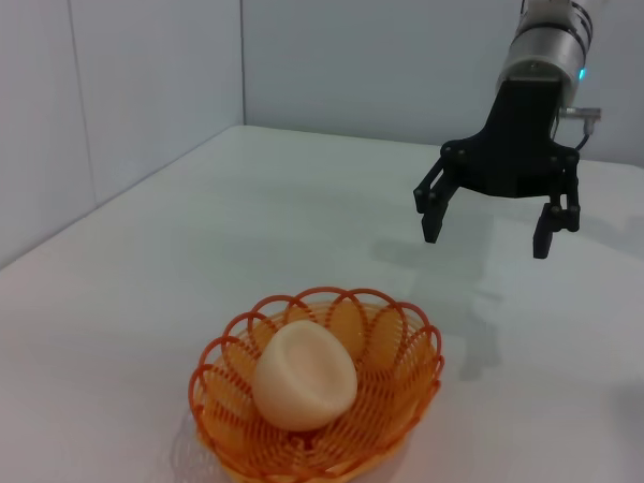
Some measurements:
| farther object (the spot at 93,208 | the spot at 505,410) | spot at 93,208 |
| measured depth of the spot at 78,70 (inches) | 22.9 |
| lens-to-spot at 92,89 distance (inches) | 23.8 |
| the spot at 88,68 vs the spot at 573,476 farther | spot at 88,68 |
